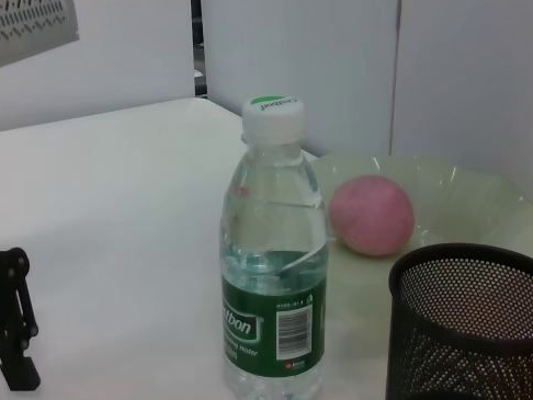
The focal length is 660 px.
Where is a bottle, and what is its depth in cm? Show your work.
Position in the image: (272, 221)
Endpoints: (220, 253), (327, 253)
Size in the image = 327 - 220 = 107 px
Real size: about 5.7 cm
Depth = focal length * real size / size in the image = 660 * 5.7 / 107 = 35.2 cm
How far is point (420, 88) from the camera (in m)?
0.59
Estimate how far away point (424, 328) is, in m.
0.29
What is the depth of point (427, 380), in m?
0.30
